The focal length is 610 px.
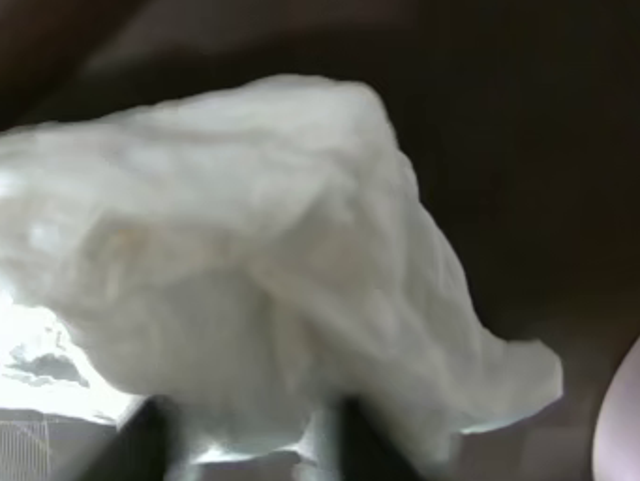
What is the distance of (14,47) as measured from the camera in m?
0.08

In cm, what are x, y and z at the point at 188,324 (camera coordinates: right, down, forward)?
(-1.9, 1.2, 8.7)

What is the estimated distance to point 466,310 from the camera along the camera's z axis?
10.0 centimetres

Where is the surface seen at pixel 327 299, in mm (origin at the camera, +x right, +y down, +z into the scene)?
(1, 8, 90)

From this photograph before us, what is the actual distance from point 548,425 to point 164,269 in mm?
82

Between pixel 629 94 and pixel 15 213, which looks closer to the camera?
pixel 15 213

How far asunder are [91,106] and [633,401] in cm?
10.5

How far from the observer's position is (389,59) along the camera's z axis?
0.308ft

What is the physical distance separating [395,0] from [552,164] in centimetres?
3.8

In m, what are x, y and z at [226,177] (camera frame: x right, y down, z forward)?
(-0.013, -0.009, 0.084)

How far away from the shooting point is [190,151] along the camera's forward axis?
0.273ft

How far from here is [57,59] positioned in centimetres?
8.4

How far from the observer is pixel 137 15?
0.276 feet

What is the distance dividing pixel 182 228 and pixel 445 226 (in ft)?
0.15

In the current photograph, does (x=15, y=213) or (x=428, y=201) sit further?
(x=428, y=201)

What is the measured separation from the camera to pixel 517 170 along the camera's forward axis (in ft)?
0.34

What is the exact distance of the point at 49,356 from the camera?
3.46 inches

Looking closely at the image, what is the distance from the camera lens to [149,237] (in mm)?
84

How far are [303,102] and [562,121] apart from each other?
0.147 feet
